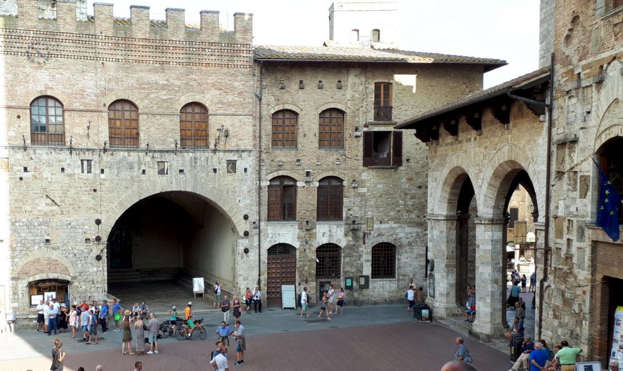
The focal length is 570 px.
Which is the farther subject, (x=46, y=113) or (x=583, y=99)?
(x=46, y=113)

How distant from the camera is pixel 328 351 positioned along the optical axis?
19.0 meters

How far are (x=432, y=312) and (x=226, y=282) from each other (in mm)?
9824

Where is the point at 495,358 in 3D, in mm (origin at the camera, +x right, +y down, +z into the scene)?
(5754, 5402, 17688)

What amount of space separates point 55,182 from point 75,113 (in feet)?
9.73

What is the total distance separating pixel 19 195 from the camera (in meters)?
22.8

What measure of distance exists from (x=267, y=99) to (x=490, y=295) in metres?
12.8

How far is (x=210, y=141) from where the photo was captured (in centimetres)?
2503

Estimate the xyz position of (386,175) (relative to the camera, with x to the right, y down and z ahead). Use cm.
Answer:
(358, -49, 2694)

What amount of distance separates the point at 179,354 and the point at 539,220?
39.8 feet

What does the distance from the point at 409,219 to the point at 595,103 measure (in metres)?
13.6

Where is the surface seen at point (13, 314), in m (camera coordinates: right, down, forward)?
(-11.71, 5.04, 22.20)

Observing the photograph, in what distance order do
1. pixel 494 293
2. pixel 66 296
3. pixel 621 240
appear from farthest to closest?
pixel 66 296 > pixel 494 293 > pixel 621 240

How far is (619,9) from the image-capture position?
13.3 meters

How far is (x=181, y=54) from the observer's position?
24.6 metres

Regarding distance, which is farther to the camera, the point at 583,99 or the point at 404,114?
the point at 404,114

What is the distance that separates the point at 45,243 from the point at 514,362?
18.1m

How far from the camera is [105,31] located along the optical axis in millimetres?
23578

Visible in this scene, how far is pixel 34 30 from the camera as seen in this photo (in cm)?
2264

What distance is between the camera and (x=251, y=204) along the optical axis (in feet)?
84.3

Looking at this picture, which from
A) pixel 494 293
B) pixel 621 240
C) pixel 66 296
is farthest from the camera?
pixel 66 296

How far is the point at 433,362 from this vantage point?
17.6 metres
